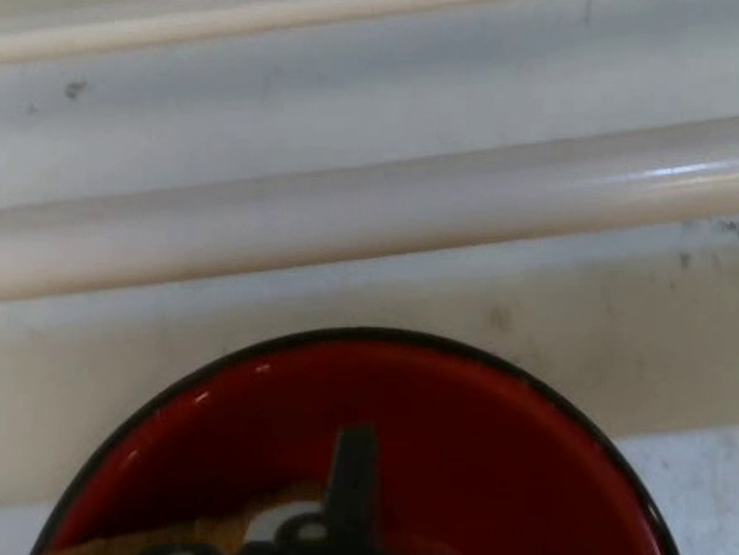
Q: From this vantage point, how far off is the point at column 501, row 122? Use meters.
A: 0.365 meters.
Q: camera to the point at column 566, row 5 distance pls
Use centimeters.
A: 38.2 centimeters.
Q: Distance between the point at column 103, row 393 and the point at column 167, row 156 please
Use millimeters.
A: 91 millimeters.
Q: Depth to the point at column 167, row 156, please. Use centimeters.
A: 37.7 centimeters.
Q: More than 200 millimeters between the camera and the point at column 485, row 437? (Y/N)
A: Y.
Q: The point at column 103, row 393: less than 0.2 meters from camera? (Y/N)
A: N.
